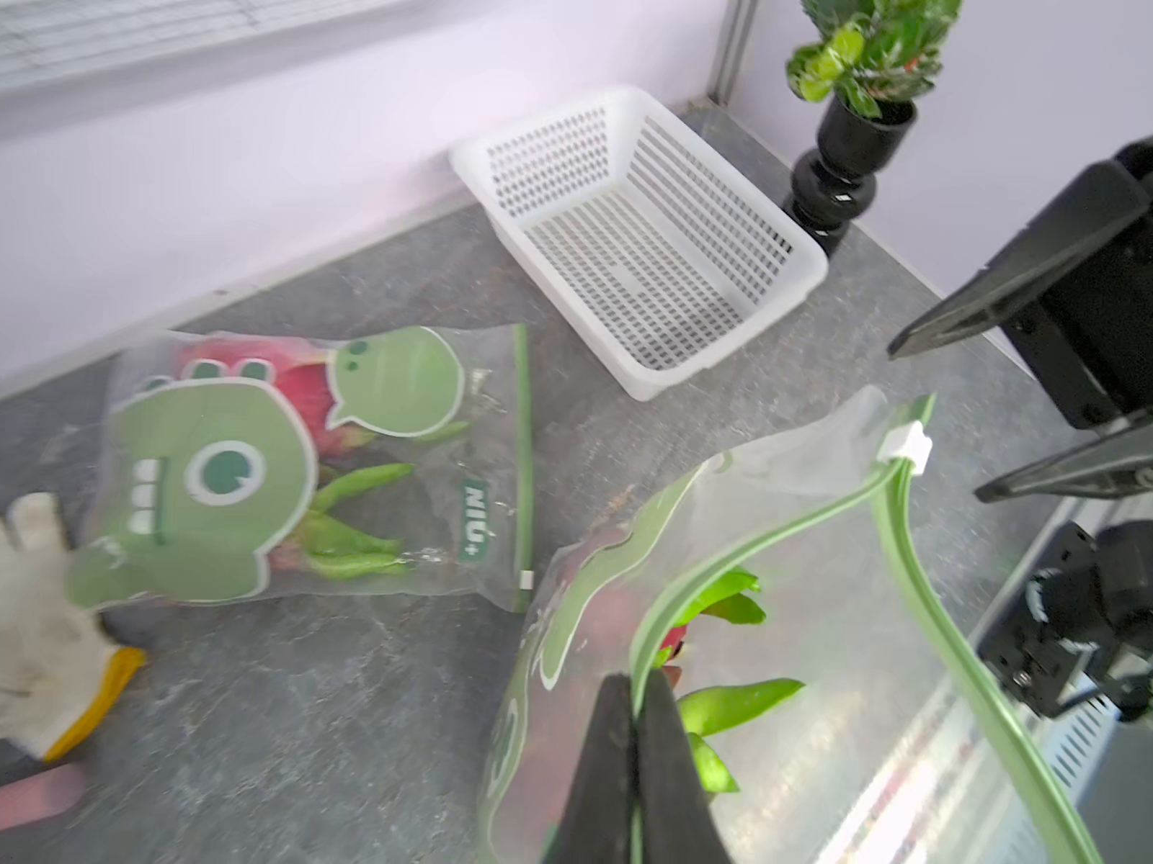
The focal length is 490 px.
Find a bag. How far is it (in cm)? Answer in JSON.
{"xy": [306, 466], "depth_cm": 36.3}
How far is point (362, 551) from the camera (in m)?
0.369
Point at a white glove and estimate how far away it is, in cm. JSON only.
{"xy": [51, 667], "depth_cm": 35.2}
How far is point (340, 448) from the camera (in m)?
0.378
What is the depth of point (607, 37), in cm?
64.6
